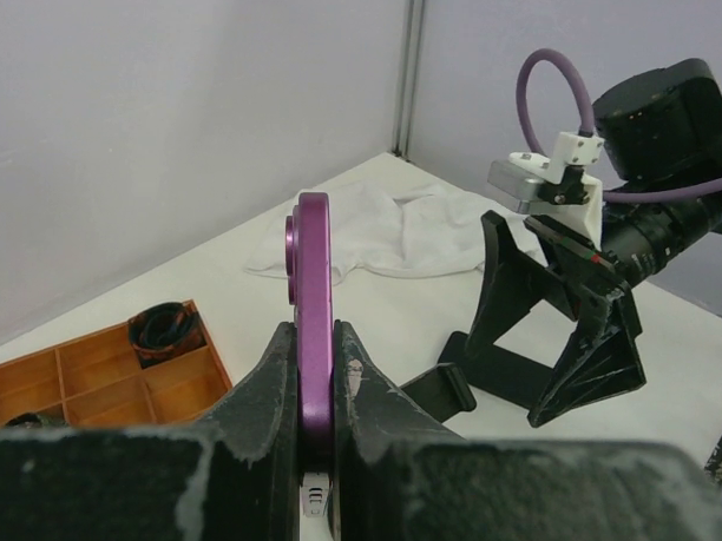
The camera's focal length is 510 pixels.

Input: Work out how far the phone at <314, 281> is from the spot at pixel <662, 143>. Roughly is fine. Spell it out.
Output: thirty-one centimetres
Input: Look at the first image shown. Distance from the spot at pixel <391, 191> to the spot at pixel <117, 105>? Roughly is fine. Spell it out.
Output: fifty centimetres
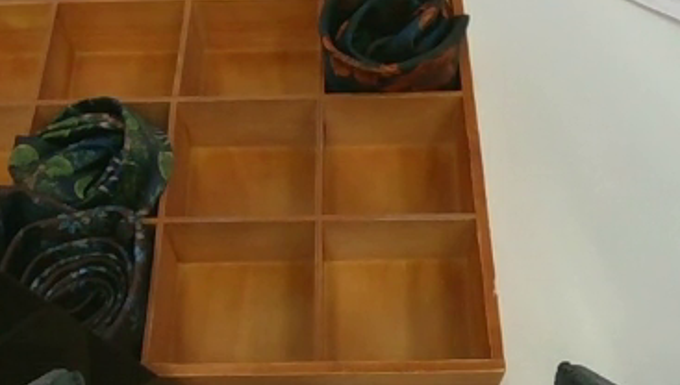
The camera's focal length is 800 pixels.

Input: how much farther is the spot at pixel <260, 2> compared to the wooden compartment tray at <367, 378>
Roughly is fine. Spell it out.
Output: fourteen centimetres
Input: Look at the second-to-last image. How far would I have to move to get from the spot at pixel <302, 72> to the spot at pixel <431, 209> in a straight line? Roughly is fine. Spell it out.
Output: thirty centimetres
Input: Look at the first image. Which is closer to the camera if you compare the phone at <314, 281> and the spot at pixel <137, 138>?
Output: the phone at <314, 281>
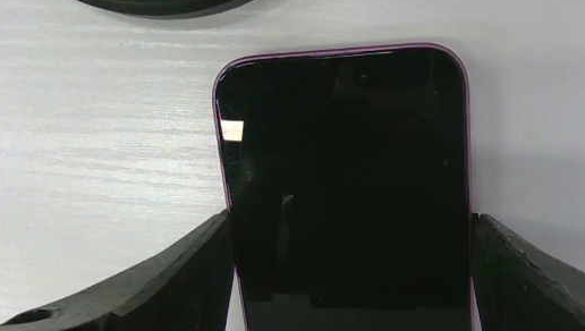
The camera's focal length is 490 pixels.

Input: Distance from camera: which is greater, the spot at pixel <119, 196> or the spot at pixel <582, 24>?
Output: the spot at pixel <119, 196>
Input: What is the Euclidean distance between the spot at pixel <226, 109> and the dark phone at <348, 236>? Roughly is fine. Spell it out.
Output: five centimetres
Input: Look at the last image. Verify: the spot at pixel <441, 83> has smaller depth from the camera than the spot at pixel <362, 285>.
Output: yep
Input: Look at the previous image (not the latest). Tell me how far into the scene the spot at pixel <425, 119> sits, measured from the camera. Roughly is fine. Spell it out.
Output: forty-eight centimetres
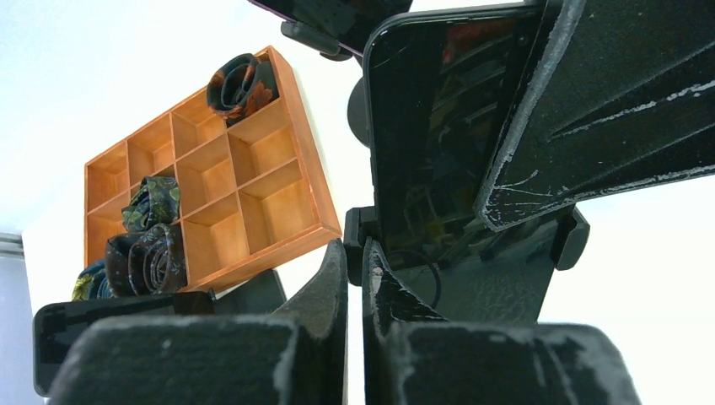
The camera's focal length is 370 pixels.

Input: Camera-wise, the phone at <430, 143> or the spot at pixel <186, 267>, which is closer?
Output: the phone at <430, 143>
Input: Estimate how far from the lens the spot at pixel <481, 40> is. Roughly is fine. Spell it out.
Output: ten centimetres
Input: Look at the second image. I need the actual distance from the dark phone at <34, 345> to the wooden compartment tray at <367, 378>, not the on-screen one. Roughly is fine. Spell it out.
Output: seventeen centimetres
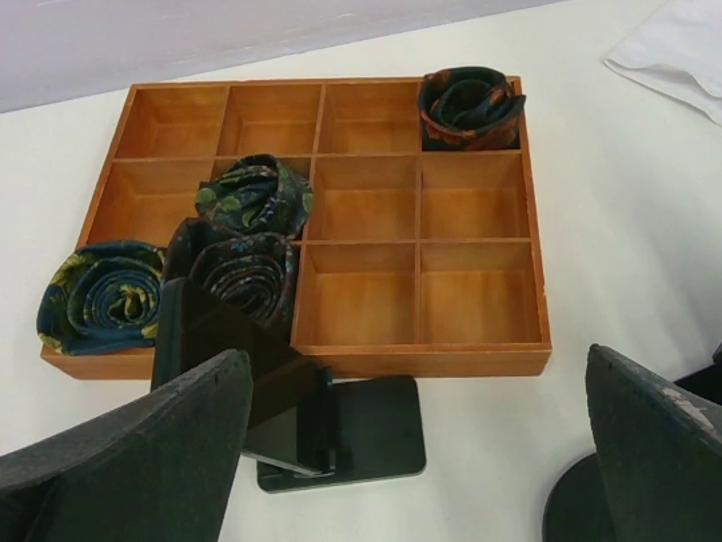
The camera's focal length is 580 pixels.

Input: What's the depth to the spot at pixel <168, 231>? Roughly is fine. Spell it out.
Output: fifty-one centimetres
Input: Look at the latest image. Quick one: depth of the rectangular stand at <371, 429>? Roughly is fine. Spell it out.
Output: forty centimetres
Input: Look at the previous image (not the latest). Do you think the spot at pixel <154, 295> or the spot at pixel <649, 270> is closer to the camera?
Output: the spot at pixel <649, 270>
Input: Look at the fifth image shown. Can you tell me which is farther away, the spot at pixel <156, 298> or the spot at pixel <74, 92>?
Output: the spot at pixel <74, 92>
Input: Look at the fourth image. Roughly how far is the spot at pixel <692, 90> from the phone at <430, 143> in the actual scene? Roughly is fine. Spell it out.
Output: seven centimetres
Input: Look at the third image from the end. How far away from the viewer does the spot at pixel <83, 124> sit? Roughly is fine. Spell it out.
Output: sixteen centimetres
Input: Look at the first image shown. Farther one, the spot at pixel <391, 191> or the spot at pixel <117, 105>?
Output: the spot at pixel <391, 191>
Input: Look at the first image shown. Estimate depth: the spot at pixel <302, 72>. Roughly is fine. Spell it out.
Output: eighty-two centimetres
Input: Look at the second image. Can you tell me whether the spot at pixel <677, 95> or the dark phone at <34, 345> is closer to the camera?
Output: the dark phone at <34, 345>
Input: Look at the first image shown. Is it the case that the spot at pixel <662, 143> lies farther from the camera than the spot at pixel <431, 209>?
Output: nope
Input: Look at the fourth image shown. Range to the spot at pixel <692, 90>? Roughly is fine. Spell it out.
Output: nine centimetres
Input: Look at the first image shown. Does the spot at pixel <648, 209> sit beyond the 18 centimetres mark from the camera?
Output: yep
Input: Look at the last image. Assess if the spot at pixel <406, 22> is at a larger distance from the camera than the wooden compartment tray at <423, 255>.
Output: yep
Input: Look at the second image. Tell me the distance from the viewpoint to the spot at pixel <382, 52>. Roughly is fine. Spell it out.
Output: forty-seven centimetres
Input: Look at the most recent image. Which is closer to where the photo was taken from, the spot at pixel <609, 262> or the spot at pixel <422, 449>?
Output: the spot at pixel <422, 449>
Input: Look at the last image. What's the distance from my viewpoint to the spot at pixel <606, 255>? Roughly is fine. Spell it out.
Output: forty-five centimetres
